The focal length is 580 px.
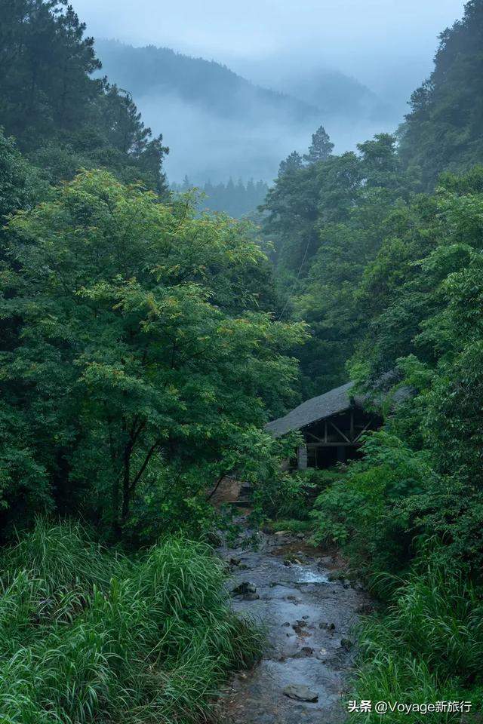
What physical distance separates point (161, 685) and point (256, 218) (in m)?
71.4

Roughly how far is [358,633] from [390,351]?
11.1 meters

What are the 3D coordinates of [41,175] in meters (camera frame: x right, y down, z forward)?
(-7.68, -7.19, 22.47)

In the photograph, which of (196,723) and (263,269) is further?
(263,269)

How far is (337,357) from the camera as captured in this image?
3434 centimetres

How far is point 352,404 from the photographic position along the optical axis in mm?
23516

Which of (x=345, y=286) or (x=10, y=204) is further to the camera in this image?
(x=345, y=286)

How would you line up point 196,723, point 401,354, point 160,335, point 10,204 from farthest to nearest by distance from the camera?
point 401,354 > point 10,204 > point 160,335 > point 196,723

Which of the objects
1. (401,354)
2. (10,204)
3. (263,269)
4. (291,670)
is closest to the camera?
(291,670)

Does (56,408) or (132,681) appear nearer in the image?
(132,681)

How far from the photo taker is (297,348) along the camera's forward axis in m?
33.9

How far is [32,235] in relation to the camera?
12.3 meters

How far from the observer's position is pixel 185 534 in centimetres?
1134

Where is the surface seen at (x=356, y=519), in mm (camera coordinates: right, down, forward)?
(2608, 3583, 13227)

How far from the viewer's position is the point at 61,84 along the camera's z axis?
117ft

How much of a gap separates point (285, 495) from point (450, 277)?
5.68 metres

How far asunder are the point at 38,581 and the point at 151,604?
1876 millimetres

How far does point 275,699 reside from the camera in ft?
29.5

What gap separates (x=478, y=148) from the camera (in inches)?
1451

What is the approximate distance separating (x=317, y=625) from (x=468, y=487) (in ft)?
16.3

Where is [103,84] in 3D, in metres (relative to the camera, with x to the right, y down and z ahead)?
(-9.28, -18.63, 39.09)

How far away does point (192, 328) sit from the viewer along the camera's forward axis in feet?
36.9

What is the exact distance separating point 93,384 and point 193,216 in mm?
4886
